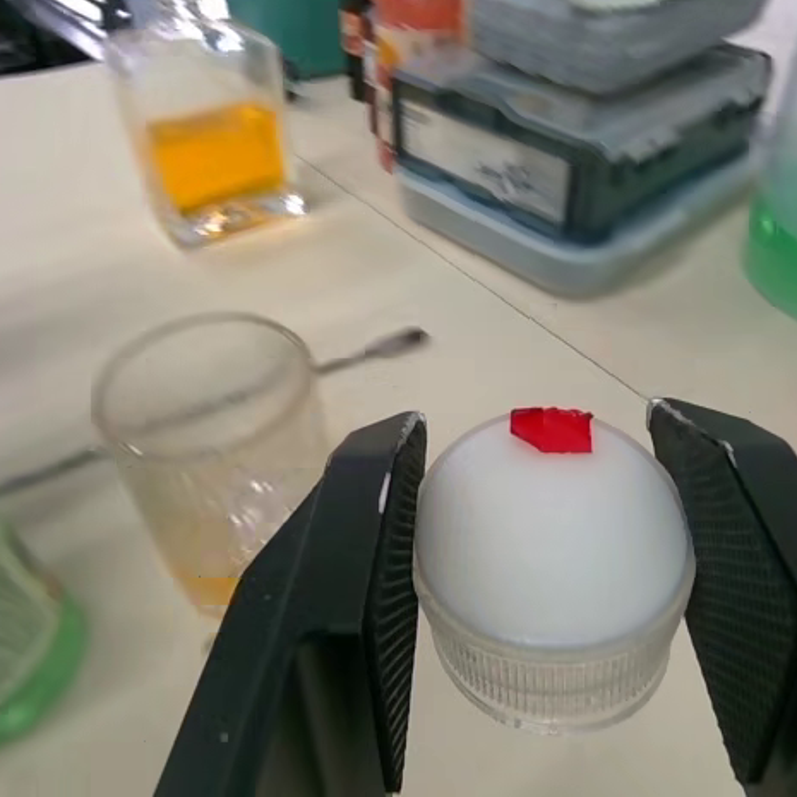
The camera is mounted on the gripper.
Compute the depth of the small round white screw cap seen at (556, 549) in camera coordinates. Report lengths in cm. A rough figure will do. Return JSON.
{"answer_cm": 8}

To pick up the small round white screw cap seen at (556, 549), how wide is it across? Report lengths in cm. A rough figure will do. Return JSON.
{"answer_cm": 3}

